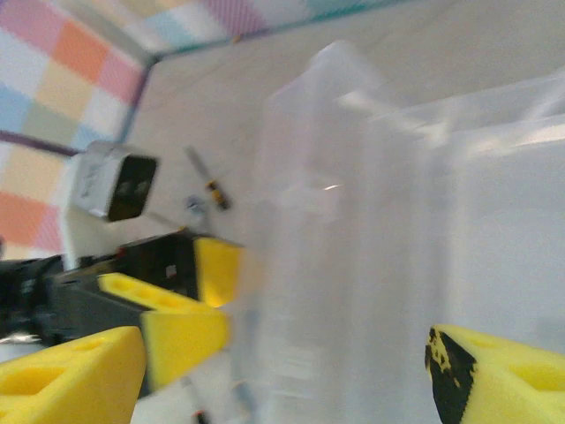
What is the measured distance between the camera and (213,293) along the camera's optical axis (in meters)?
0.267

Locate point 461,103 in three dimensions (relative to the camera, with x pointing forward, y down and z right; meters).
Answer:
(0.362, -0.115, 0.193)

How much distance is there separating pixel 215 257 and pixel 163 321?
12.2cm

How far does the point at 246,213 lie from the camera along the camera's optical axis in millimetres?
479

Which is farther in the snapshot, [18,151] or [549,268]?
[18,151]

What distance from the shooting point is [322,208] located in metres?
0.416

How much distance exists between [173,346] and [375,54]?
428mm

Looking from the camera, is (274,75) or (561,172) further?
(274,75)

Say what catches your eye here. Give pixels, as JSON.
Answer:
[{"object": "clear box", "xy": [353, 220]}]

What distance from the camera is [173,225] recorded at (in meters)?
0.555

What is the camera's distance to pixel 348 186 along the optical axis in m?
0.406

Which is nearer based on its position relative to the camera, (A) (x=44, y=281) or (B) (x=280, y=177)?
(A) (x=44, y=281)

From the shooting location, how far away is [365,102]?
427 millimetres

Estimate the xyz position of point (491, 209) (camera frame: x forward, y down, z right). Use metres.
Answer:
(0.318, -0.003, 0.197)

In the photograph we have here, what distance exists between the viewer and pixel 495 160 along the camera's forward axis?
32.8 centimetres

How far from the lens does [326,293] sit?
383mm

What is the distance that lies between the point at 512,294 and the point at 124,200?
313 mm

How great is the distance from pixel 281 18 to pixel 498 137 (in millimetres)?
385
